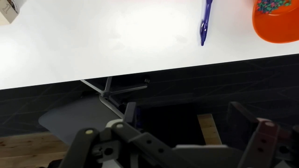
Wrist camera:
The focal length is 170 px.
Find the depth of the purple pen at column 205, row 25.
A: 111.4 inches B: 28.5 inches C: 14.4 inches D: 56.3 inches
C
Please tell me the depth of the surface at column 5, row 138 as seen from the camera.
A: 138.2 inches B: 79.5 inches
B
distance camera the surface at column 160, row 69
A: 55.7 inches B: 18.0 inches C: 31.7 inches
B
in the picture how much farther away the surface at column 213, row 69 is than the surface at column 83, row 54
A: 41.2 inches B: 75.5 inches C: 22.5 inches
A
Range to the surface at column 181, row 156?
A: 6.2 inches B: 3.1 inches
B
Could you tell me how far apart the purple pen at column 205, row 25 and the surface at column 213, row 69 really are?
A: 9.6 inches B: 4.4 inches C: 21.1 inches D: 46.1 inches
D
distance the surface at column 83, row 54 and the surface at column 5, row 138
A: 26.1 inches B: 60.5 inches C: 92.1 inches D: 39.8 inches
C
